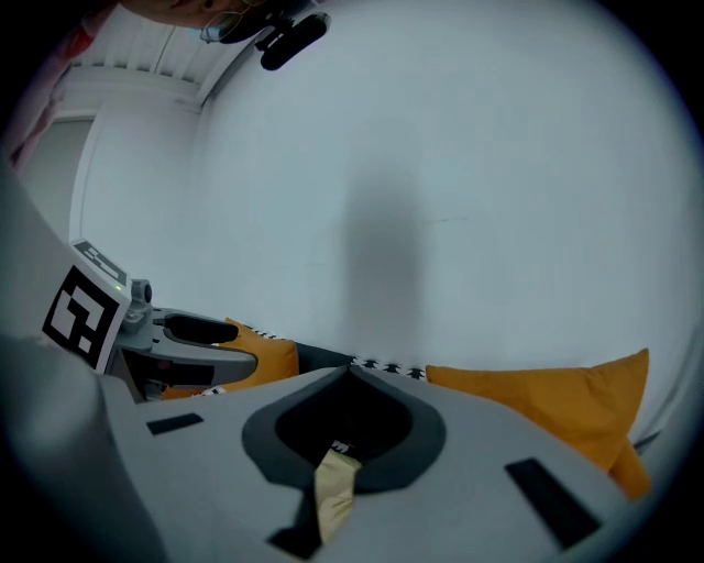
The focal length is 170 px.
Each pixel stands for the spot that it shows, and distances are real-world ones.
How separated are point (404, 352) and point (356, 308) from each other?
174 millimetres

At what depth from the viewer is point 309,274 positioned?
520 millimetres

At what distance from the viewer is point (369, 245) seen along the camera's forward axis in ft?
1.36

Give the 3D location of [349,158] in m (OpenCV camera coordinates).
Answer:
(-0.011, -0.337, 0.393)

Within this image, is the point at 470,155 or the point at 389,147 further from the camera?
the point at 389,147

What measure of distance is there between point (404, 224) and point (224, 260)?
3.096ft

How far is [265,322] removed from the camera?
0.66 meters

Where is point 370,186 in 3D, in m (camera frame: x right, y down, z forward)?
(0.043, -0.242, 0.384)

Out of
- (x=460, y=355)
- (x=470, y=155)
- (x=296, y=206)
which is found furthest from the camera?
(x=296, y=206)

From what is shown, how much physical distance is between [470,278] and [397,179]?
11.08 inches

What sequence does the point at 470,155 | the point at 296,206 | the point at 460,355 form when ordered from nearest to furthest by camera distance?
the point at 470,155
the point at 460,355
the point at 296,206

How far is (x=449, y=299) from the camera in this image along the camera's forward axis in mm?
344

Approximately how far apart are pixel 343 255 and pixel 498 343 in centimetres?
44.6

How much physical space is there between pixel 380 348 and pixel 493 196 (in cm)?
45.9

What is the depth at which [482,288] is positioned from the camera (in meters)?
0.31

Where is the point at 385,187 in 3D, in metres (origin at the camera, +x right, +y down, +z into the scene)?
(0.078, -0.230, 0.368)

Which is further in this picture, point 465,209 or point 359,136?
point 359,136

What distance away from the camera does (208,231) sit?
33.54 inches

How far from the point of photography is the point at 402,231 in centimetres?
37.1

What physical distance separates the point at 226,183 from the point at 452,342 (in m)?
1.20

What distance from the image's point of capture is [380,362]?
1.399 ft

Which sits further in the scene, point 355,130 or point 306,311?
point 306,311

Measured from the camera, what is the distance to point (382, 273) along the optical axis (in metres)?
0.41
